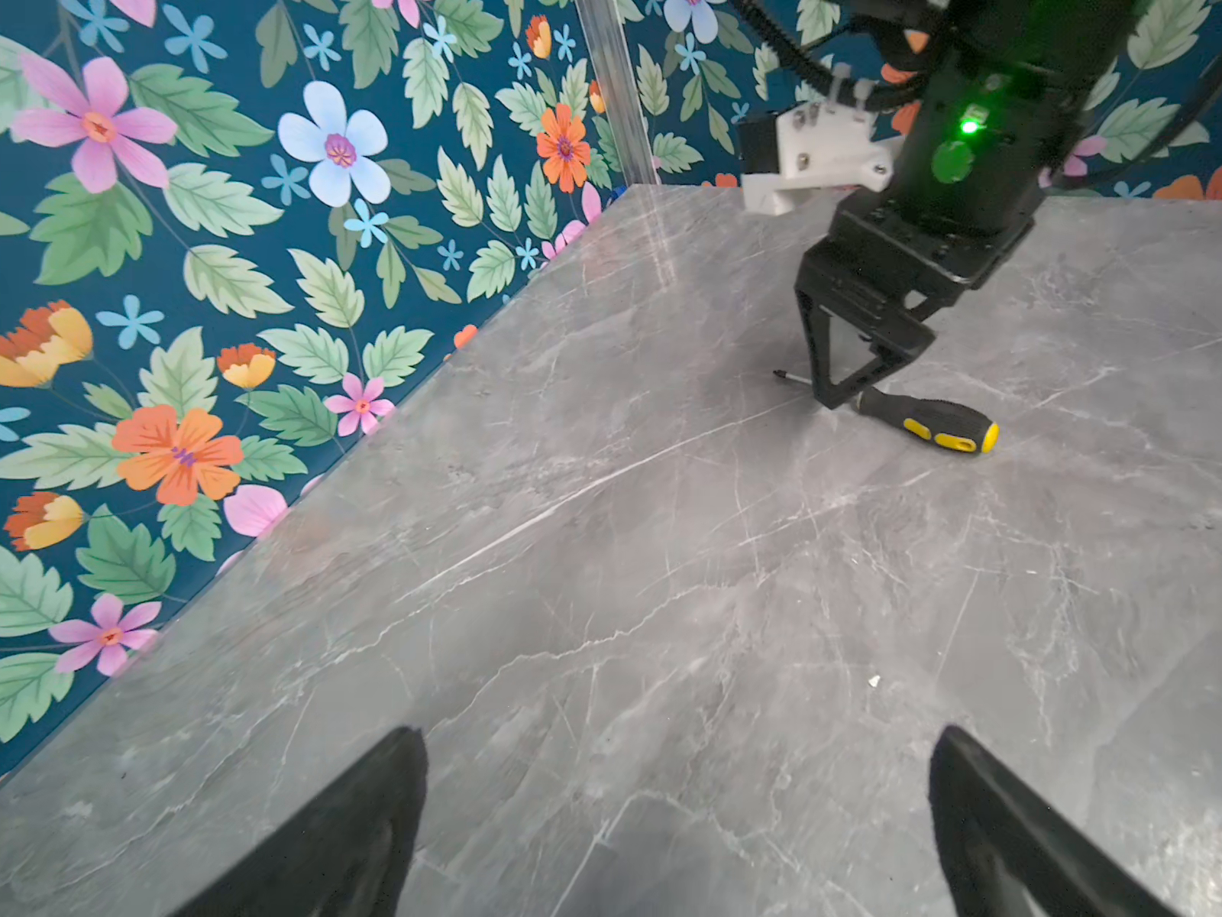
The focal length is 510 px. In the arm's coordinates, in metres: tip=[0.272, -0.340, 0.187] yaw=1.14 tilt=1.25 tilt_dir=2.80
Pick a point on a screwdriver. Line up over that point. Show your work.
Screwdriver: at (928, 421)
Going straight down, the gripper lands at: (777, 891)
Gap right in the picture ~ 0.125 m
Gap up in the picture ~ 0.206 m
Picture right, in the arm's axes = (cos(yaw), sin(yaw)) = (cos(1.14), sin(1.14)) = (0.418, 0.909)
Picture up, in the arm's axes = (-sin(yaw), cos(yaw)) = (-0.909, 0.418)
Move = gap right * picture right + gap up * picture up = 0.125 * (0.418, 0.909) + 0.206 * (-0.909, 0.418) = (-0.135, 0.200) m
Goal = tip + move = (0.272, -0.340) + (-0.135, 0.200) = (0.137, -0.140) m
Distance to move = sqrt((-0.135)**2 + 0.200**2) = 0.241 m
Lined up before the move (within 0.02 m)? 0.241 >= 0.02, so no
